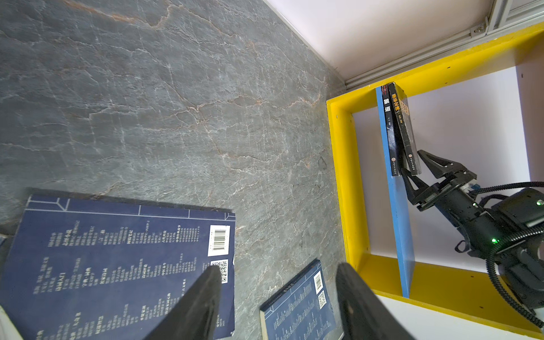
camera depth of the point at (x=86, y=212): 0.16 m
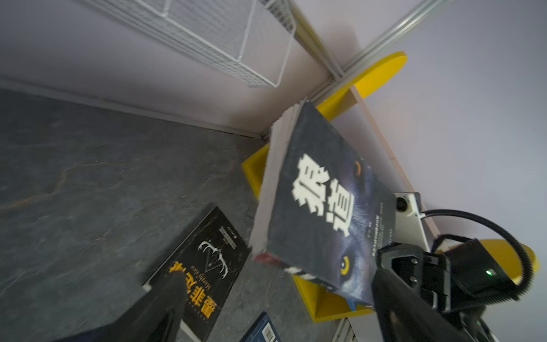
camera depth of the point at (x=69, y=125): 0.37 m
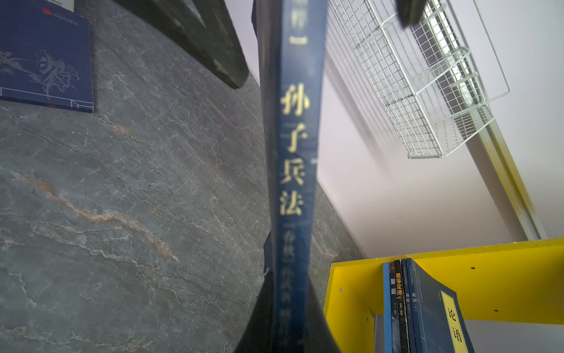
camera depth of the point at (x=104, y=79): 0.28 m
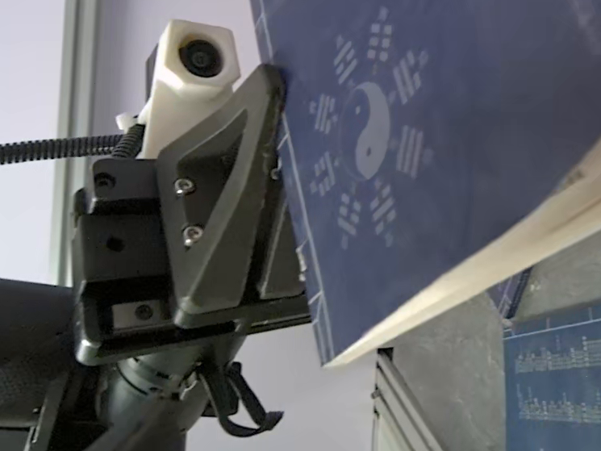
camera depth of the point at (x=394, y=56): 0.13 m
